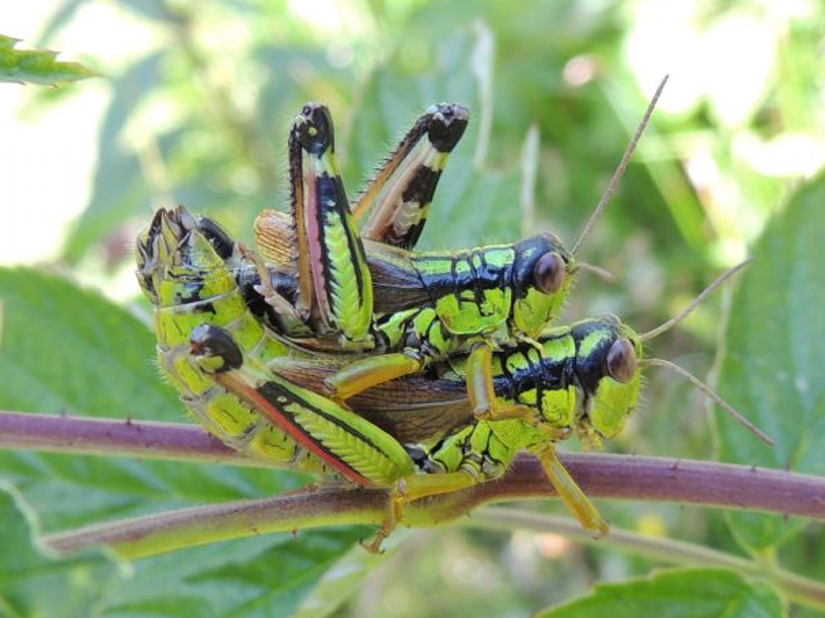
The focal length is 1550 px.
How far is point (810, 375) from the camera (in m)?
0.090
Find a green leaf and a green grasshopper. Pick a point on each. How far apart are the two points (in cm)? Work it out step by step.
Green leaf: pixel (101, 385), depth ~ 9.4 cm
Green grasshopper: pixel (385, 414), depth ~ 7.9 cm
Offset in the image plane ~ 1.8 cm
Depth offset = 9.4 - 7.9 = 1.5 cm
Distance = sqrt(offset in the image plane**2 + depth offset**2) = sqrt(1.8**2 + 1.5**2) = 2.3 cm
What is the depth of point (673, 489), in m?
0.072
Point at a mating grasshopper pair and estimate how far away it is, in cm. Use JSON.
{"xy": [382, 332], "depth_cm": 8.1}
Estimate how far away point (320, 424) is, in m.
0.074
